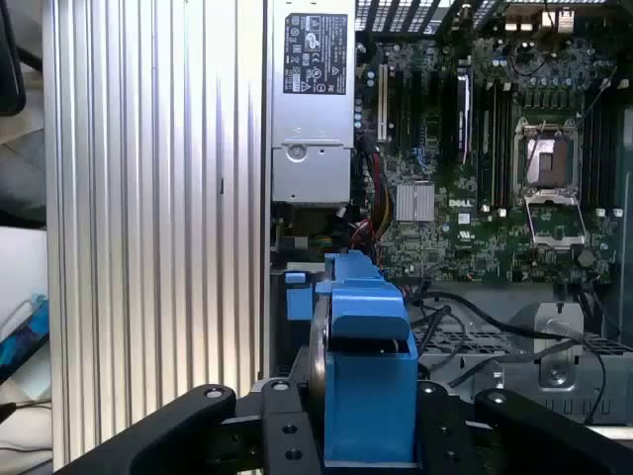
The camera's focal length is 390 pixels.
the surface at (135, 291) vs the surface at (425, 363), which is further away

That would be the surface at (135, 291).

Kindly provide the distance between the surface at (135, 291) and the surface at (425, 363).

That's roughly 0.350 metres.

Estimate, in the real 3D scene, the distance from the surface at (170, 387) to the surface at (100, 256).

Just about 0.184 metres.

